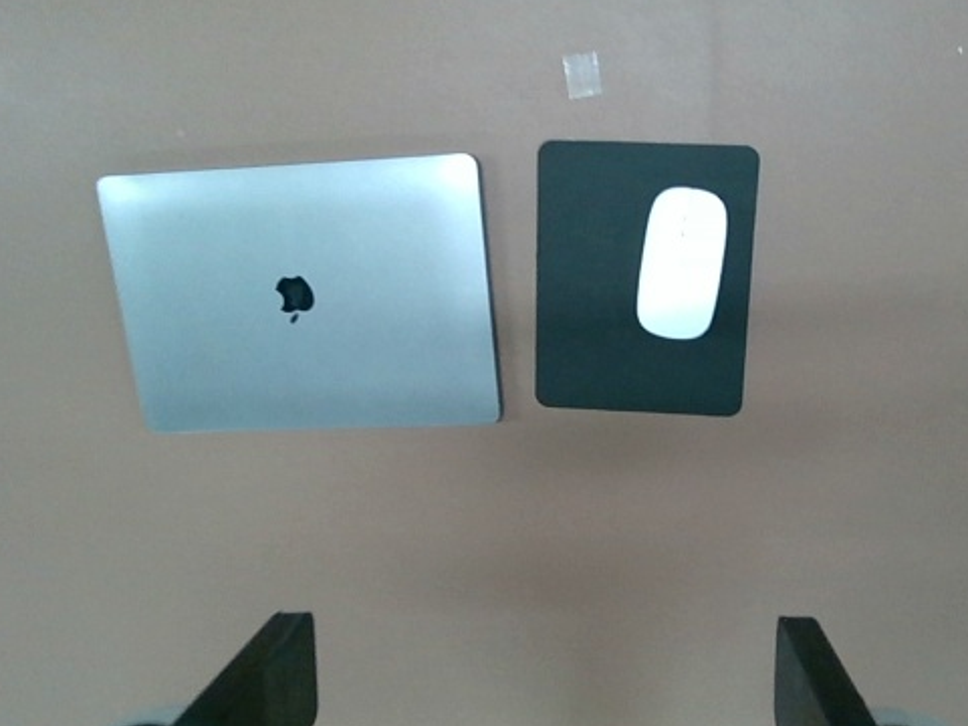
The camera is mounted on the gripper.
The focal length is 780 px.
Q1. If a robot planned a grasp for the white mouse assuming it was the size of the laptop, would it underestimate or overestimate the object's width?
A1. overestimate

Q2. Suppose a robot drags the white mouse a little to the right. Relative to the image, is that toward the centre or away from the centre?
A2. away from the centre

Q3. Which way should the wrist shift in the image, left or right, to go from hovering above the white mouse to hovering above the laptop?
A3. left

Q4. Suppose a fan blew on the laptop from the side that faces away from the centre of the picture. Which way would it get pushed, left or right?
A4. right

Q5. A snug case is made for the laptop and another for the white mouse. Which case should the gripper reach for to store the white mouse, the smaller box or the bigger box?
A5. the smaller box

